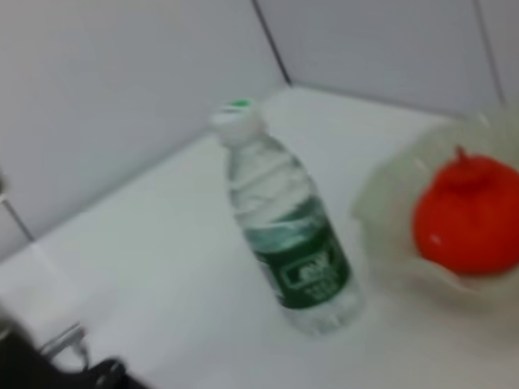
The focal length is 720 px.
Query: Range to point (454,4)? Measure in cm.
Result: Point (454,4) sits about 64.2 cm away.
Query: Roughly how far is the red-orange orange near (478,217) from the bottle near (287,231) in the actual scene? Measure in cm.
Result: My estimate is 12.7 cm.
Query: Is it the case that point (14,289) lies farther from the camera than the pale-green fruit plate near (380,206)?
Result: yes
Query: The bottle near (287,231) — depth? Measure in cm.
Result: The depth is 48.3 cm.
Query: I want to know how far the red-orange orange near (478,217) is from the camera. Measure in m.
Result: Somewhere near 0.487 m.
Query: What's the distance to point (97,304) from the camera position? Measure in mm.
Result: Depth: 709 mm.
